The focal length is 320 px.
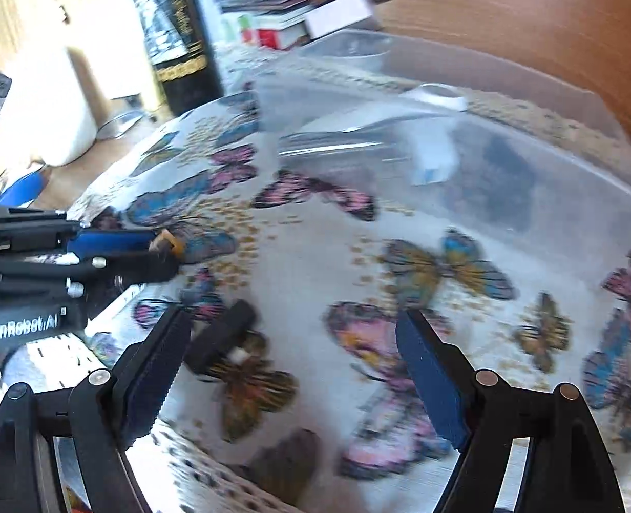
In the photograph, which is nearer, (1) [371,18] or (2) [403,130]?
(2) [403,130]

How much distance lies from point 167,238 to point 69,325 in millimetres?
97

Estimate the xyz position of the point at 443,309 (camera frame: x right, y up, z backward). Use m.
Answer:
(0.064, -0.027, -0.148)

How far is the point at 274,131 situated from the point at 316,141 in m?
0.032

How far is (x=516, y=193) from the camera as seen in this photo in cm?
14.1

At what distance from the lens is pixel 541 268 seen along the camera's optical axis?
0.156 meters

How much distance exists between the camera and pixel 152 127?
12.25 inches

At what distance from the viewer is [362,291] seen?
0.158m

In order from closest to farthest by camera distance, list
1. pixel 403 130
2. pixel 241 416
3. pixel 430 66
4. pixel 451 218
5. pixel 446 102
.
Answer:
pixel 241 416
pixel 403 130
pixel 451 218
pixel 446 102
pixel 430 66

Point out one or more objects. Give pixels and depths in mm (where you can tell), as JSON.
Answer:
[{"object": "dark wine bottle", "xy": [172, 17], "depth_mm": 219}, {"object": "clear plastic bin", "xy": [454, 150]}]

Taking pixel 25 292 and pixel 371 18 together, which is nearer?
pixel 25 292

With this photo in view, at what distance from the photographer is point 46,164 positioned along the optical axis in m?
0.272

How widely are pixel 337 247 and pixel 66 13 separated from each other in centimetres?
45.1

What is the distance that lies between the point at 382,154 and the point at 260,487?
0.578 feet

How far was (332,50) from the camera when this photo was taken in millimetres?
255

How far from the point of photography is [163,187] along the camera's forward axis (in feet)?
0.719

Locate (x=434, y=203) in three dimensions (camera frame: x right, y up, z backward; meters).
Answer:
(0.072, 0.031, -0.179)

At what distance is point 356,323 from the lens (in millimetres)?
148
